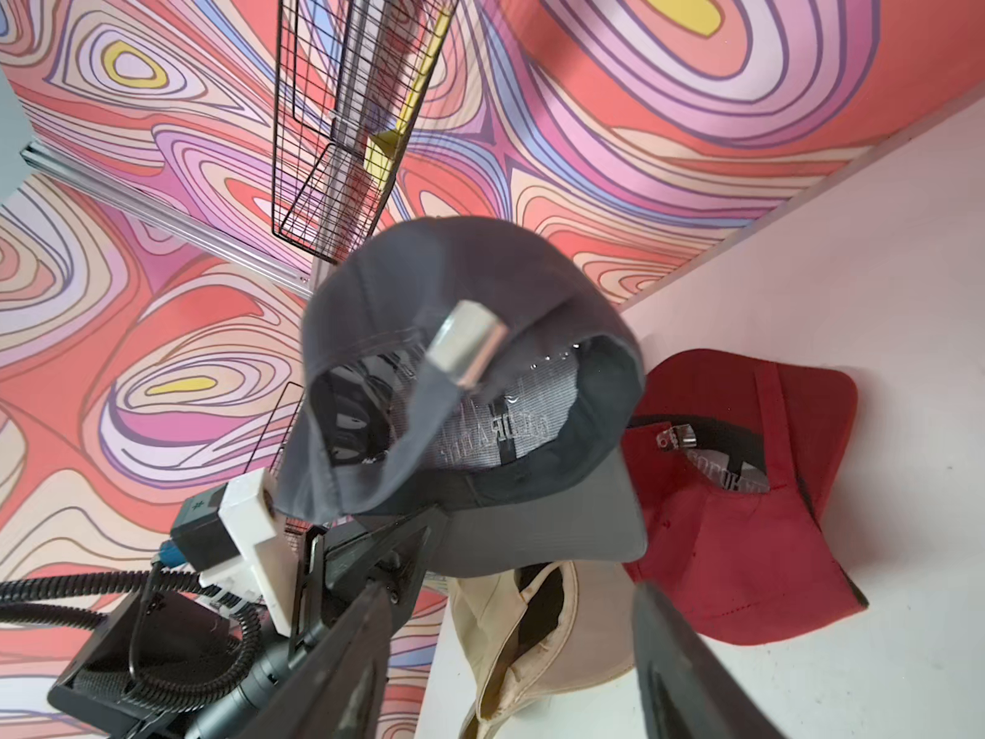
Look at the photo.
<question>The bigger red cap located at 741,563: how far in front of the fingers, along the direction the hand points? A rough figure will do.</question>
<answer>About 14 centimetres.</answer>
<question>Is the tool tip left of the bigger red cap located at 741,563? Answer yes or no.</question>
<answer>yes</answer>
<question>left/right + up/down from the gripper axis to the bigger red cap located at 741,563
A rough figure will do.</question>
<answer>16 centimetres right / 16 centimetres down.</answer>
